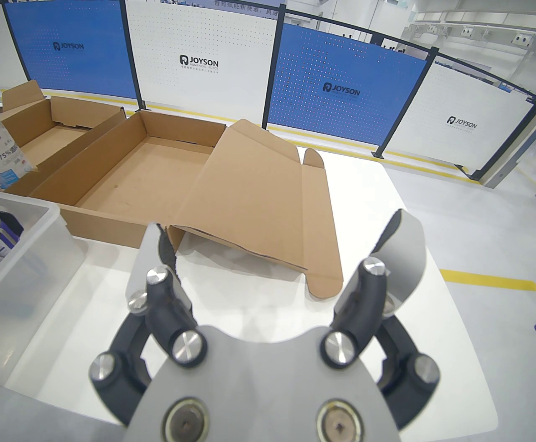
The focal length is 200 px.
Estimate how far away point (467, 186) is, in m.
2.314
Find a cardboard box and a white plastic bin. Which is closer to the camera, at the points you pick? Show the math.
Cardboard box: pixel (246, 194), depth ≈ 34.6 cm
White plastic bin: pixel (51, 243), depth ≈ 20.8 cm
Comparison: 20.8 < 34.6
Answer: white plastic bin
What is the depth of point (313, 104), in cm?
220.6
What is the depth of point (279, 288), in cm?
29.2
